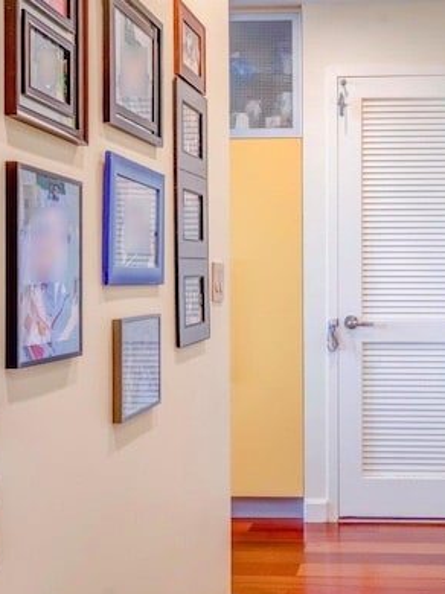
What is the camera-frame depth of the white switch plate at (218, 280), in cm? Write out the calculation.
Opposite edges: (217, 262), (217, 304)
True span parallel to the image plane ≈ 12.8 cm
Span in the image = 304 - 262 = 42 px
Focal length ≈ 780 px
Distance = focal length * true span / span in the image = 780 * 12.8 / 42 = 237.7 cm
